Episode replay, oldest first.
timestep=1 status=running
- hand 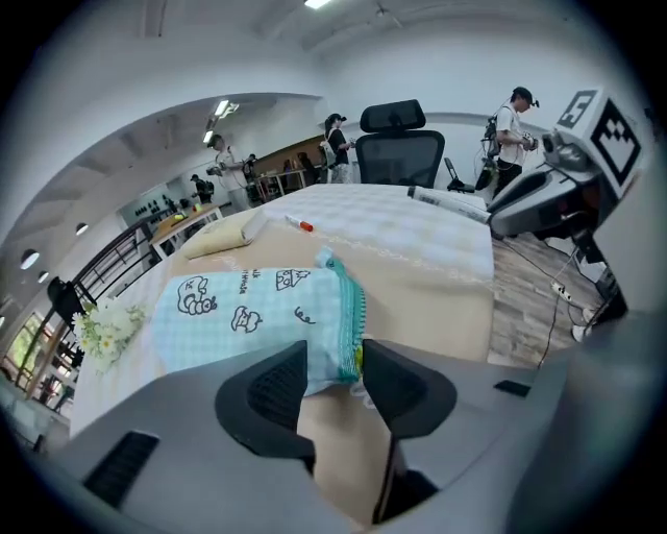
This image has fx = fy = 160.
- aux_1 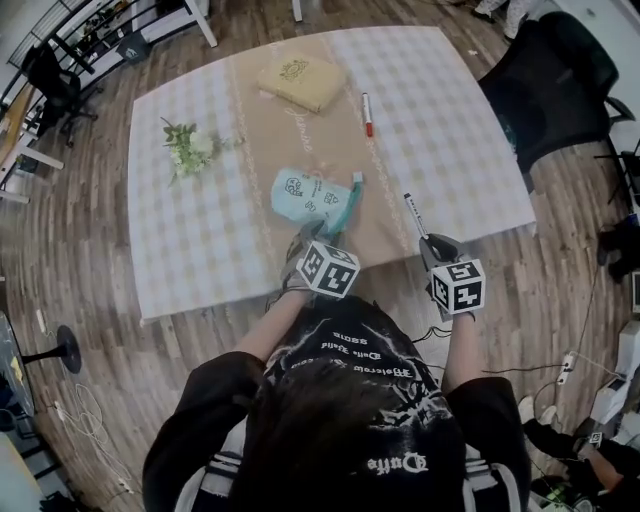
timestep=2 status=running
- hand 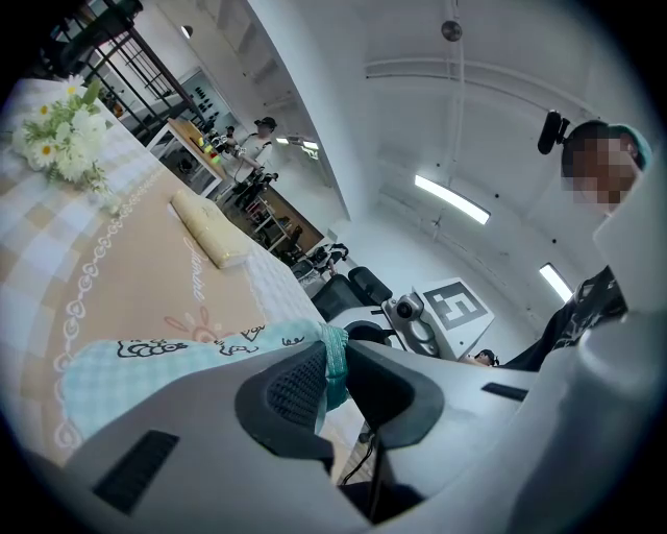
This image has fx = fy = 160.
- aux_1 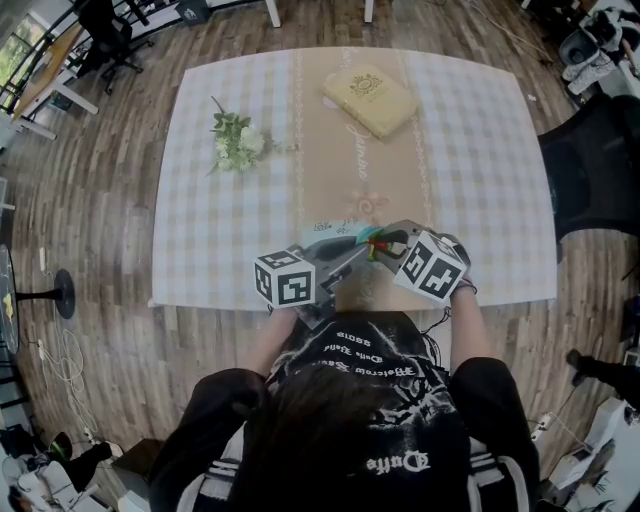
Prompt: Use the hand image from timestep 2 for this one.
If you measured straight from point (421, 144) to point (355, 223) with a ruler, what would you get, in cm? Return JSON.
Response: {"estimate_cm": 235.1}

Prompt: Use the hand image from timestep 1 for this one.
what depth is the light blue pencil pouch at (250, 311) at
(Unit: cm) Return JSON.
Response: {"estimate_cm": 10.5}

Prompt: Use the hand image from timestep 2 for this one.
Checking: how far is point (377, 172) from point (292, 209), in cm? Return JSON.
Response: {"estimate_cm": 267.1}

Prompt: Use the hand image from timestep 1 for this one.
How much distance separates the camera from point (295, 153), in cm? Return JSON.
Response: {"estimate_cm": 352.2}

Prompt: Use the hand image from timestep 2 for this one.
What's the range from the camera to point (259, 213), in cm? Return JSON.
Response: {"estimate_cm": 466.0}

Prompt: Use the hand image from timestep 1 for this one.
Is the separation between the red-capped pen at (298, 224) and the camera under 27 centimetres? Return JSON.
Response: {"estimate": false}

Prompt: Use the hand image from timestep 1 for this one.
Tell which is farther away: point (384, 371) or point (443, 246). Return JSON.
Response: {"estimate": "point (443, 246)"}

